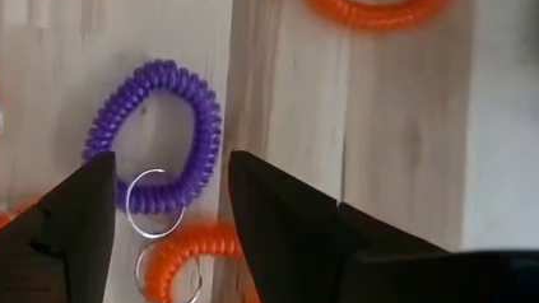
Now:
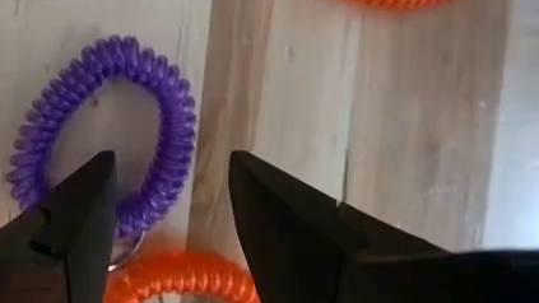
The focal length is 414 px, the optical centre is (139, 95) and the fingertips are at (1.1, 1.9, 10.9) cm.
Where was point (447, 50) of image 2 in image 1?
[421, 61]
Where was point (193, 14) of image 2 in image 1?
[216, 37]
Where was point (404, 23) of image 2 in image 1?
[383, 41]
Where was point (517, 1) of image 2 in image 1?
[479, 21]
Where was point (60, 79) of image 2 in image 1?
[118, 92]
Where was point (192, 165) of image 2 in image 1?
[220, 156]
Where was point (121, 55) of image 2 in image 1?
[164, 73]
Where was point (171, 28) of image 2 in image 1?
[200, 49]
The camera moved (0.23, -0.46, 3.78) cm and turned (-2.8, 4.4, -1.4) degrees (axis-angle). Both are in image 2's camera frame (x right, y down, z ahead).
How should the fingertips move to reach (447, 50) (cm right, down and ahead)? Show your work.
Same point in image 1: (421, 61)
Lens distortion: small
Without the rotation = (421, 61) rotated by (2.8, -4.4, 1.4) degrees = (379, 49)
Shift in x = 379 - 447 = -68 px
Pixels from centre = 379 - 139 = 240 px
Depth = (focal length × move right - pixels from centre × move ahead) / shift = (414 × 0.23 - 240 × 3.78) / (-68) = (95.22 - 907.2) / (-68) = -811.98 / (-68) = 11.9 cm
Right of the camera = (x - centre x) × depth / focal length = (447 - 139) × 11.9 / 414 = 8.9 cm
Down from the camera = (y - centre y) × depth / focal length = (50 - 95) × 11.9 / 414 = -1.3 cm
From the fingertips = (right, down, depth) - fingertips = (8.9, -1.3, 11.9) - (1.1, 1.9, 10.9) = (7.8, -3.2, 1.0) cm
Between the fingers? no
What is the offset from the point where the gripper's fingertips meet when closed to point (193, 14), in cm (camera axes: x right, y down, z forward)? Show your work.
Same point in image 1: (216, 37)
Lens distortion: small
Without the rotation = (216, 37) rotated by (2.8, -4.4, 1.4) degrees = (186, 19)
Shift in x = 186 - 193 = -7 px, too small to triangulate
Estimated depth ≈ 11.9 cm
Right of the camera = (x - centre x) × depth / focal length = (193 - 139) × 11.9 / 414 = 1.6 cm
Down from the camera = (y - centre y) × depth / focal length = (14 - 95) × 11.9 / 414 = -2.3 cm
From the fingertips = (right, down, depth) - fingertips = (1.6, -2.3, 11.9) - (1.1, 1.9, 10.9) = (0.5, -4.2, 1.0) cm
Between the fingers? no
